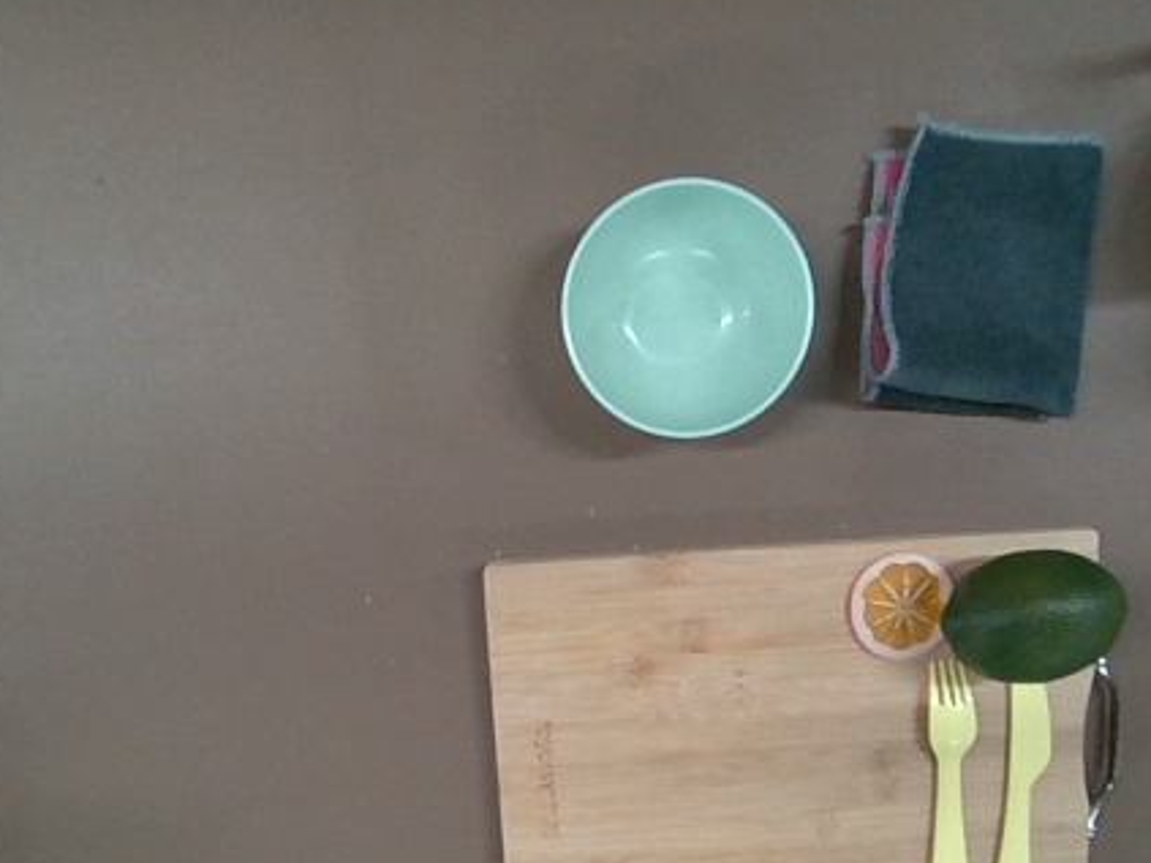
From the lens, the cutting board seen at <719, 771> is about 0.58 m away.
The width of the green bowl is 0.12 m.
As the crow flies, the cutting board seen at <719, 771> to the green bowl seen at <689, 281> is 0.26 m.
